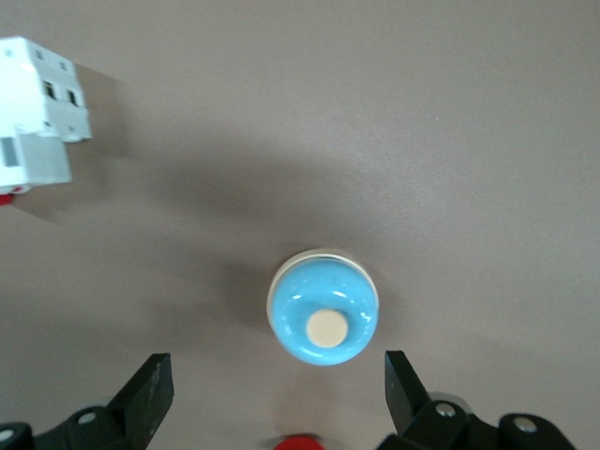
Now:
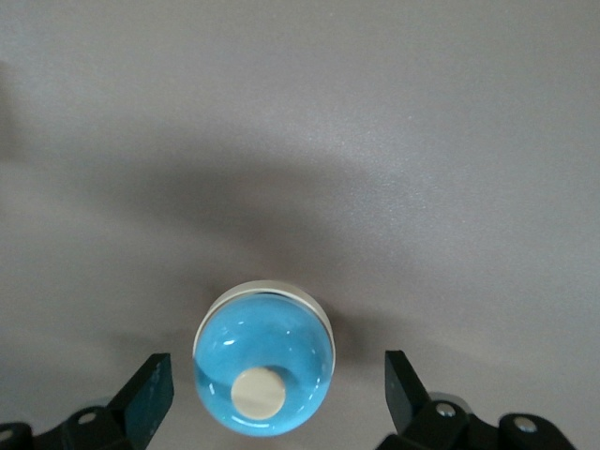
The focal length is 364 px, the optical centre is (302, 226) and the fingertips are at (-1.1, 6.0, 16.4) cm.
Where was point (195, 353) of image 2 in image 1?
[271, 306]
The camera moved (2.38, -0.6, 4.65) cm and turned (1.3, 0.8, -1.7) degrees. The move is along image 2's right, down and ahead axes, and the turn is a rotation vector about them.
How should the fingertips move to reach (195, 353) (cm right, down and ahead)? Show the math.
Match in image 1: (271, 306)
Lens distortion: small
Corrected for the turn = (271, 306) rotated by (-1.3, -0.8, 1.7) degrees = (263, 314)
Disparity in x = 263 - 195 = 68 px
Pixels from centre = 263 - 302 = -39 px
Depth = (focal length * move right - pixels from centre * move ahead) / disparity = (364 * 2.38 - (-39) * 4.65) / 68 = (866.32 - (-181.35)) / 68 = 1047.67 / 68 = 15.4 cm
Right of the camera = (x - centre x) * depth / focal length = (195 - 302) * 15.4 / 364 = -4.5 cm
Down from the camera = (y - centre y) * depth / focal length = (353 - 226) * 15.4 / 364 = 5.4 cm
Offset = (right, down, depth) - fingertips = (-4.5, 5.4, 15.4) - (-1.1, 6.0, 16.4) = (-3.4, -0.6, -1.0) cm
If I closed now, would that point be between the fingertips? maybe
